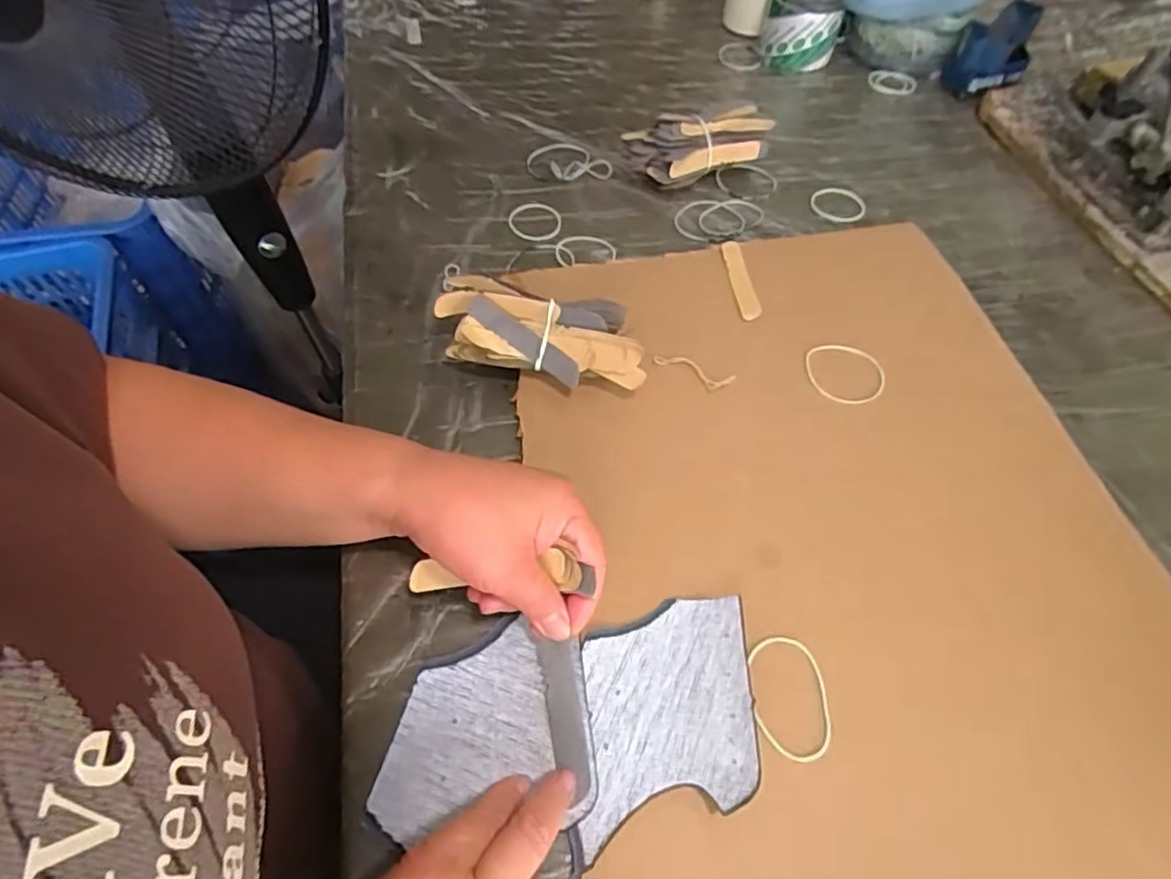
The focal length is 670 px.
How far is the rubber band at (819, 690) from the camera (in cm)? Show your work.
Opposite edges: (781, 636), (799, 764)
True span ≈ 6.8 cm
Span in pixels = √((799 − 781)² + (764 − 636)²) = 129 px
Depth = focal length × true span / span in pixels = 670 × 6.8 / 129 = 35.3 cm
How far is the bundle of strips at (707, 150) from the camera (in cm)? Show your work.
Opposite edges: (637, 169), (774, 120)
True span ≈ 13.1 cm
Span in pixels = √((774 − 637)² + (169 − 120)²) = 145 px
Depth = focal length × true span / span in pixels = 670 × 13.1 / 145 = 60.5 cm
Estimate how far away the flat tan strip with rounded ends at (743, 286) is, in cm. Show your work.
Opposite edges: (727, 241), (754, 320)
True span ≈ 6.6 cm
Span in pixels = √((754 − 727)² + (320 − 241)²) = 83 px
Depth = focal length × true span / span in pixels = 670 × 6.6 / 83 = 53.3 cm
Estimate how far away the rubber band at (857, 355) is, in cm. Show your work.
Opposite edges: (805, 374), (886, 374)
True span ≈ 5.8 cm
Span in pixels = 886 − 805 = 81 px
Depth = focal length × true span / span in pixels = 670 × 5.8 / 81 = 48.0 cm
